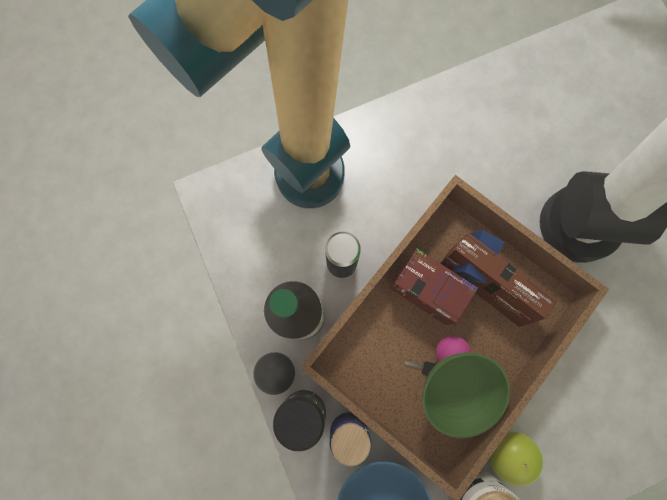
From the camera's point of view, is the ball located at (273, 373) or the point at (338, 227) farther away?
Answer:
the point at (338, 227)
What's the range from the camera to the bottle located at (288, 307)? Don't use digits.
Answer:
fifty-two centimetres
Less than 110 centimetres from the camera: is that where the point at (511, 320) is? (Y/N)
Answer:
Y
how far away is the jar located at (349, 439) from the camera in this shot
Don't use digits.
Answer:
sixty-seven centimetres
